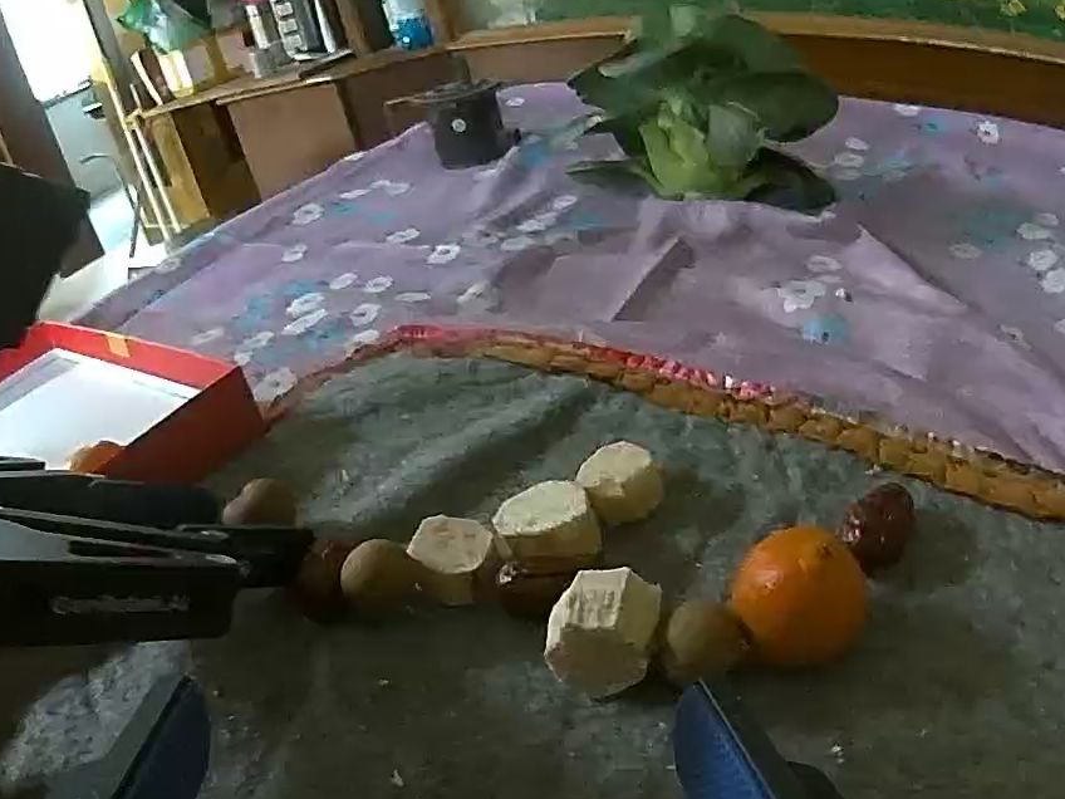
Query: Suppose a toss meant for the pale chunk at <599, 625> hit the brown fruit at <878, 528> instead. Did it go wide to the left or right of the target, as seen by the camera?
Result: Right
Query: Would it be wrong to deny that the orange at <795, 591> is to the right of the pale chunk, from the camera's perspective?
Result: Yes
